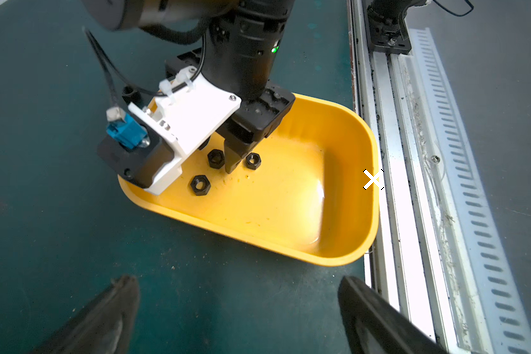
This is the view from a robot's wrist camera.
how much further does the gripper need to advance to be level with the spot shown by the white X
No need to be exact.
106 millimetres.
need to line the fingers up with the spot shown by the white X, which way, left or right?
Right.
